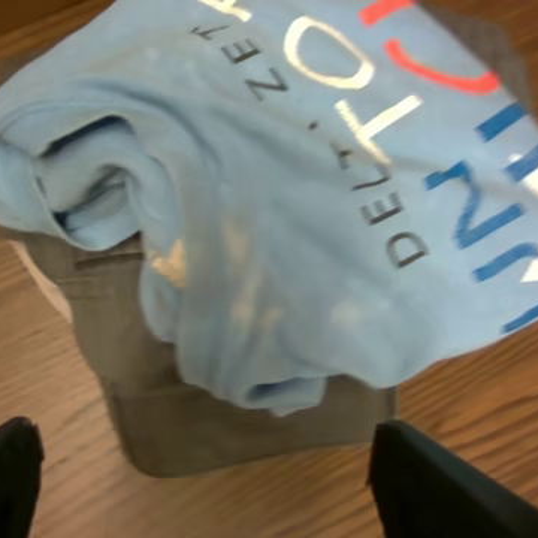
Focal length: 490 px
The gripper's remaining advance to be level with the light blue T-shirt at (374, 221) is 4.2 inches.
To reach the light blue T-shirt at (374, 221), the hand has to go right.
